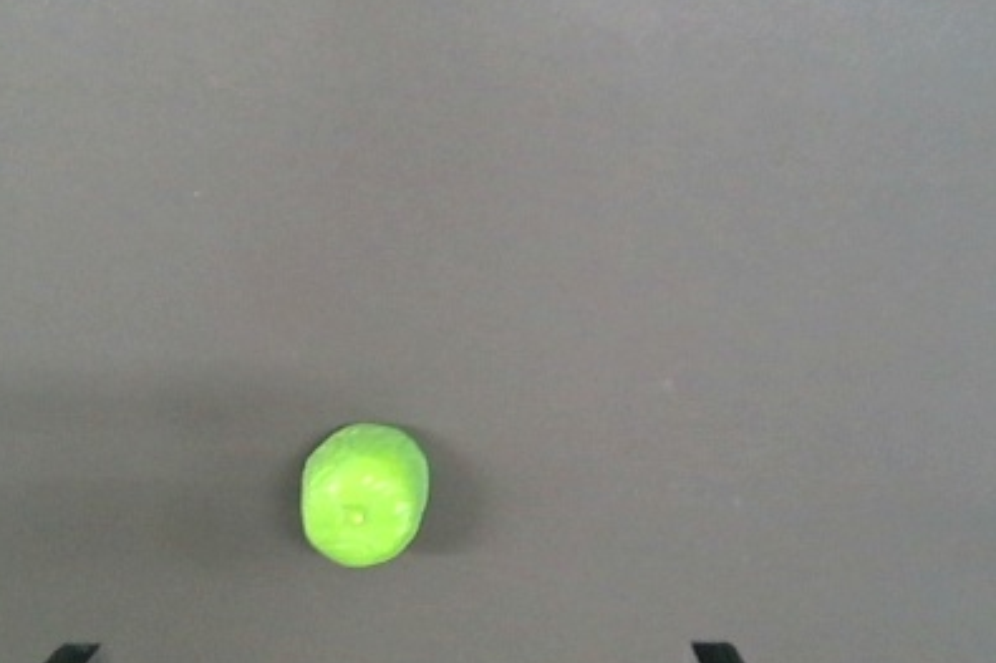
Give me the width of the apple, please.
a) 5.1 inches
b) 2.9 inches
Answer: b) 2.9 inches
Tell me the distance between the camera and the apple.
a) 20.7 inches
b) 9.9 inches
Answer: a) 20.7 inches
